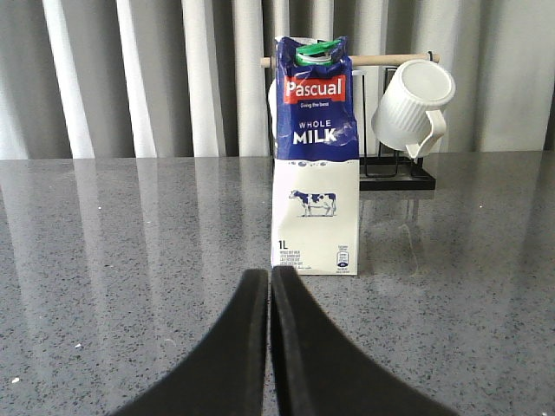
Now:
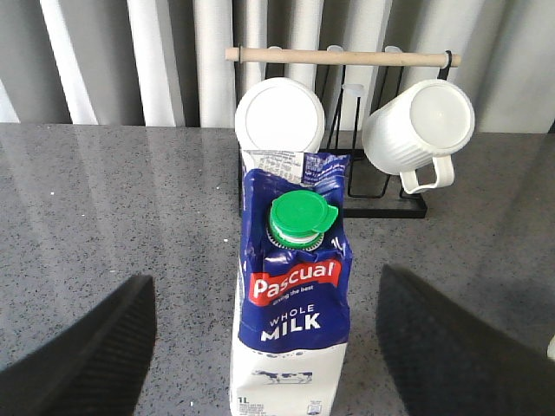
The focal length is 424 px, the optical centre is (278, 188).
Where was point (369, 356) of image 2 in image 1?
[391, 250]
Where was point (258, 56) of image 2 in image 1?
hidden
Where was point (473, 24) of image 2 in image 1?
[453, 56]
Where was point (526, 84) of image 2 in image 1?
[511, 106]
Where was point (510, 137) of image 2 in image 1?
[508, 152]
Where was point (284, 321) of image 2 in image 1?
[310, 130]
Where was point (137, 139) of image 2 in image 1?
[188, 162]
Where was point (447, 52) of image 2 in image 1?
[429, 52]
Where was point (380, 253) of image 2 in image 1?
[396, 205]
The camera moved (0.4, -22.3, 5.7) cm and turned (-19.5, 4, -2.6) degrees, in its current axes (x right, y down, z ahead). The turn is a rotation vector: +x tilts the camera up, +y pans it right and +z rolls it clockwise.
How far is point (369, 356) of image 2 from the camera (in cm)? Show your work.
Match in image 1: (391, 250)
Lens distortion: small
Corrected for the turn = (391, 250) rotated by (19.5, -4, 2.6) degrees = (361, 109)
Shift in y = 109 − 356 = -247 px
Pixels from centre = 109 − 188 = -79 px
Depth = (focal length × move down − pixels from centre × move ahead) / shift = (424 × (-22.3) − (-79) × 5.7) / (-247) = (-9455.2 − (-450.3)) / (-247) = -9004.9 / (-247) = 36.5 cm
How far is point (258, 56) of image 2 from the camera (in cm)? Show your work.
Match in image 1: hidden, so can't triangulate
Depth ≈ 43.3 cm
